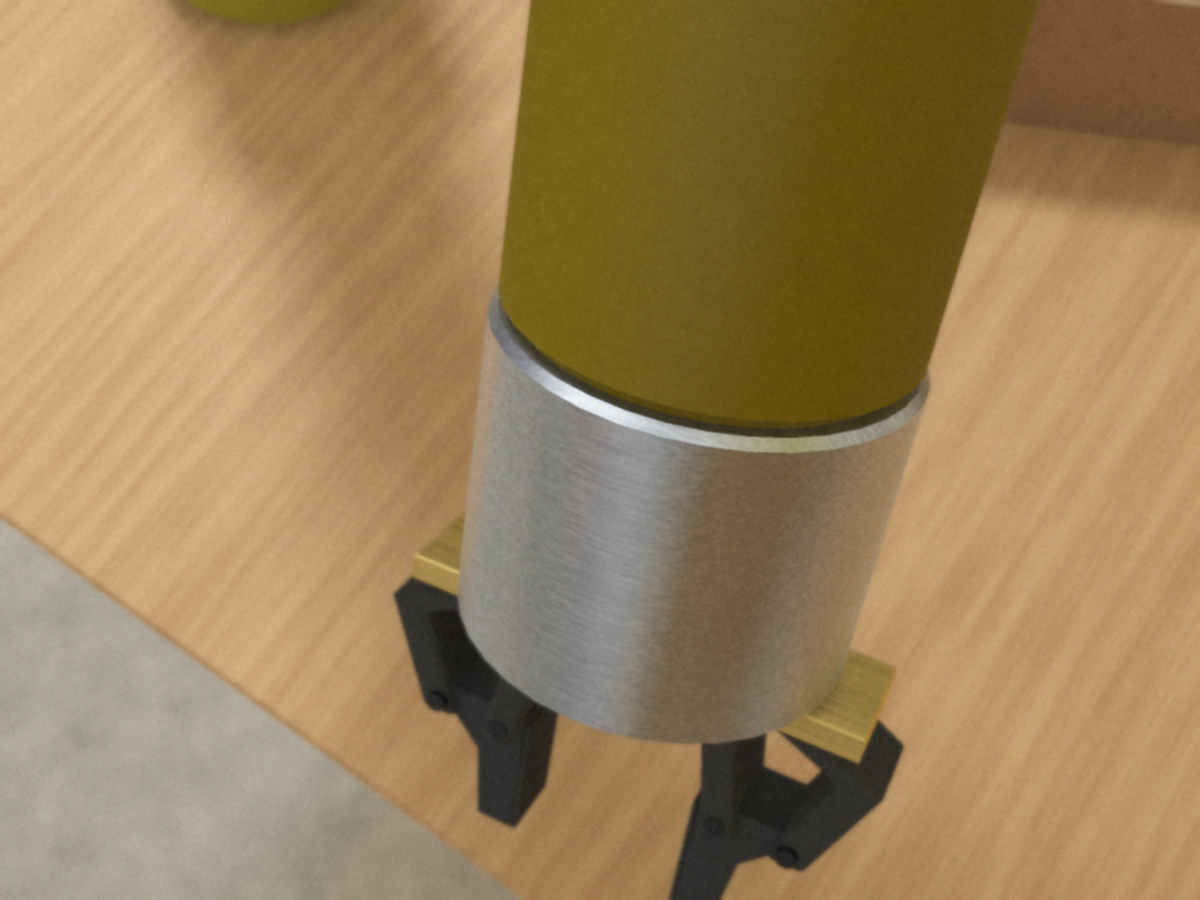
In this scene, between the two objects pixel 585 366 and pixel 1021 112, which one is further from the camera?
pixel 1021 112

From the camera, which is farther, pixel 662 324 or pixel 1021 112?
pixel 1021 112

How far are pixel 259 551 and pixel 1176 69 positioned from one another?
34.7 centimetres

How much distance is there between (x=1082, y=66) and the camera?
18.10 inches

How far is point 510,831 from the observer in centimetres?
41.4

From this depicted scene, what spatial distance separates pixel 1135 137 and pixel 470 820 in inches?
13.33

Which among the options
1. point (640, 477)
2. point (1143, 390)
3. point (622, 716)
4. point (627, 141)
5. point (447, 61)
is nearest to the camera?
point (627, 141)

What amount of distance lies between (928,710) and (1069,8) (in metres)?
0.230

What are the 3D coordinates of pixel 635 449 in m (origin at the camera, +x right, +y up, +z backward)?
(0.005, 0.000, -0.200)

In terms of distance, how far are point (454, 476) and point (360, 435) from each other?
0.036 m

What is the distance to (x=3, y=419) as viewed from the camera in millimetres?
458

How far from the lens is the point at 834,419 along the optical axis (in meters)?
0.201

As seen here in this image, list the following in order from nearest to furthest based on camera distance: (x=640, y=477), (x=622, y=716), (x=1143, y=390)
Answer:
(x=640, y=477)
(x=622, y=716)
(x=1143, y=390)

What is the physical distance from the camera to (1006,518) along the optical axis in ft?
1.467

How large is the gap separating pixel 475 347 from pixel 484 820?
0.159 m

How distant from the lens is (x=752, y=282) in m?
0.185

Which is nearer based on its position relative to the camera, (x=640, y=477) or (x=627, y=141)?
(x=627, y=141)

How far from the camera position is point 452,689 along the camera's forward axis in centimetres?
28.3

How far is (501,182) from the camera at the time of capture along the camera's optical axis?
0.488 meters

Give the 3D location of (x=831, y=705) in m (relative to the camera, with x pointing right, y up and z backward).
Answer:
(0.042, -0.046, -0.245)

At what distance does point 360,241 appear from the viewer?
48.0 centimetres

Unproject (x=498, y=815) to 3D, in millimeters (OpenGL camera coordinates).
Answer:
(-22, -80, -294)

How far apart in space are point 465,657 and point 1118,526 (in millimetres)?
257
